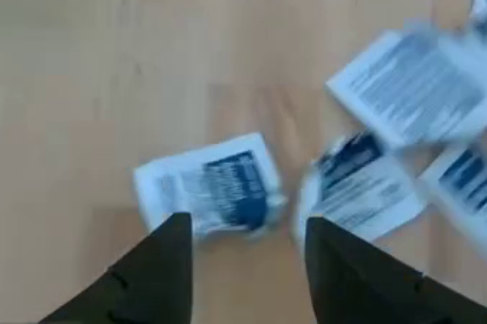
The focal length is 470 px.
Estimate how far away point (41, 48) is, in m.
0.18
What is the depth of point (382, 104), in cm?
17.5
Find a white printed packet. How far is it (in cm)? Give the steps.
Location: (424, 90)
Endpoints: (377, 39), (474, 135)
Size in the image = √((474 − 377)² + (135 − 39)²) = 136 px
Actual size ≈ 5.1 cm
Depth = focal length × actual size / size in the image = 470 × 5.1 / 136 = 17.6 cm
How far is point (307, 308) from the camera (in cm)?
17.0
